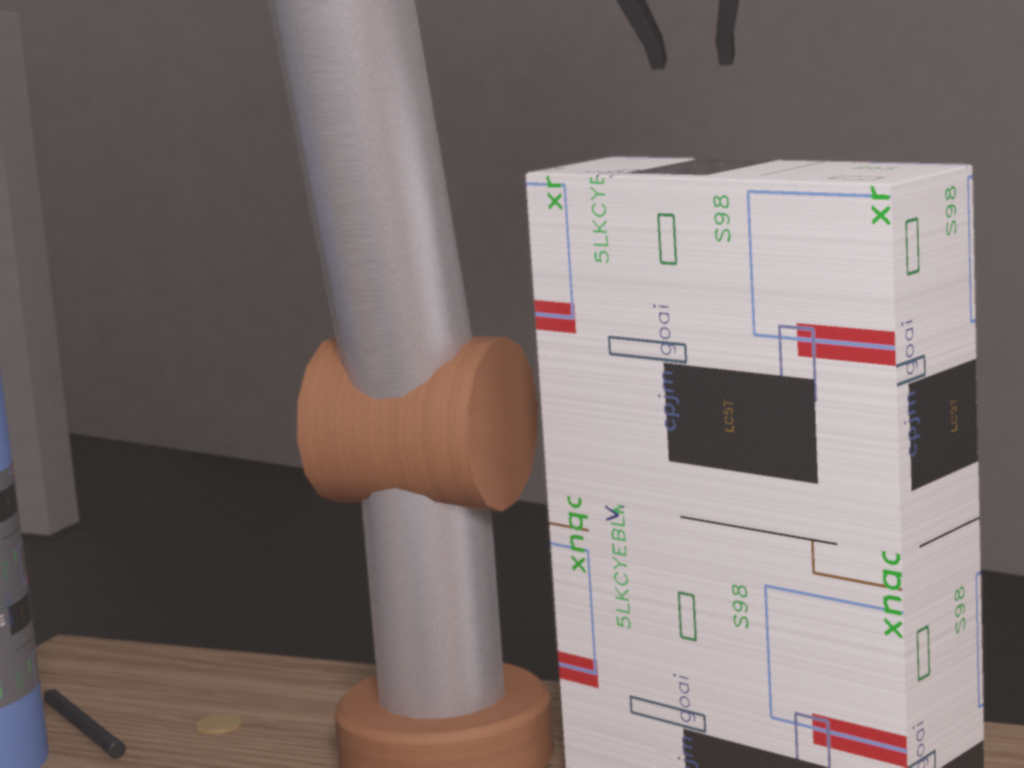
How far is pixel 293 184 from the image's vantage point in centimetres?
403.6

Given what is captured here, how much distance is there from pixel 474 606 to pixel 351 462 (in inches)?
3.57

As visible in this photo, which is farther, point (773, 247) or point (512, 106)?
point (512, 106)

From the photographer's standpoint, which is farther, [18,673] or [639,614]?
[18,673]

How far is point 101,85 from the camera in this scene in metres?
4.345

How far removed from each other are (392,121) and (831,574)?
267mm

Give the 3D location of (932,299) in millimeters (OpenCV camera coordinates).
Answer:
(166, -33, 783)

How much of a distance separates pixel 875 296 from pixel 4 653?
1.547ft

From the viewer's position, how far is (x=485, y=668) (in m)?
0.944

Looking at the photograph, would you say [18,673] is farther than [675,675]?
Yes

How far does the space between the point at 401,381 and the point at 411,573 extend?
93mm

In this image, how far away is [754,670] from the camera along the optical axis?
2.782ft

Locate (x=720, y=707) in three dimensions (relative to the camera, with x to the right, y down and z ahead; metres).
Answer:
(0.091, 0.141, 0.865)

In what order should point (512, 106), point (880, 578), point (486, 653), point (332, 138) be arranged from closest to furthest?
point (880, 578)
point (332, 138)
point (486, 653)
point (512, 106)

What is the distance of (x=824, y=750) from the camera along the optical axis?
831mm

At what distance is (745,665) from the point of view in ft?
2.791

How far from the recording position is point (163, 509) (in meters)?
3.943

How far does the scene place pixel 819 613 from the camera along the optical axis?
2.684 ft

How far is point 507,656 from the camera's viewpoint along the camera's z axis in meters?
2.982

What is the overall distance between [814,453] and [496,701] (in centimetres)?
23.4

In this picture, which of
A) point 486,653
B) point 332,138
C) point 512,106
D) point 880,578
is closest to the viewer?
point 880,578

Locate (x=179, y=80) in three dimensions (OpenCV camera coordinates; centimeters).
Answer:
(-69.9, -63.8, 418.5)

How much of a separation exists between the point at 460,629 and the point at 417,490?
0.071 metres
